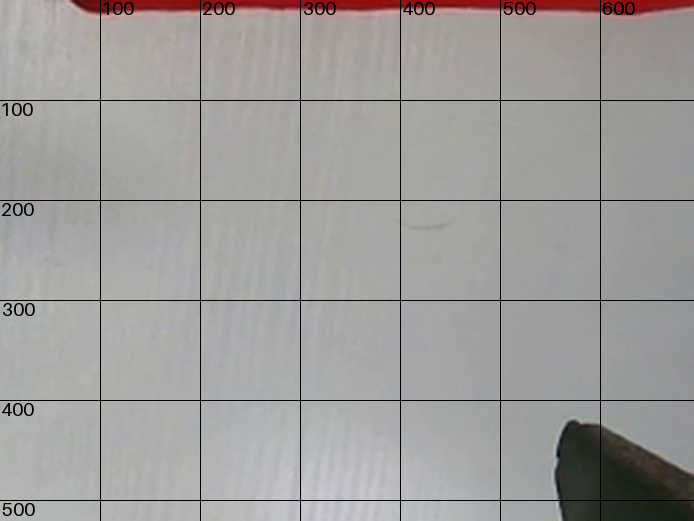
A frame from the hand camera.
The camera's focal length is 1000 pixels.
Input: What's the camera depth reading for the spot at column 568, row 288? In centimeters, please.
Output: 34.5
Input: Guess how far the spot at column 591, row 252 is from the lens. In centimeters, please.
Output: 34.6
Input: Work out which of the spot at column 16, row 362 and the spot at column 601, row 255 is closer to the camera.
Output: spot at column 16, row 362
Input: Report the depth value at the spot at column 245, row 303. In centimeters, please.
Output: 25.6
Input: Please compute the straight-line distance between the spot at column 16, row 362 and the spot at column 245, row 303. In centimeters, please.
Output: 6.2
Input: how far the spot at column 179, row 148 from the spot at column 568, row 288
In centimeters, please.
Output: 16.6
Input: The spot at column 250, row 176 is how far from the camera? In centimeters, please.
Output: 24.5
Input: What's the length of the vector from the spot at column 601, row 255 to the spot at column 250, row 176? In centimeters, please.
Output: 15.4
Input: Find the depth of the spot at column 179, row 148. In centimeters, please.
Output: 22.9
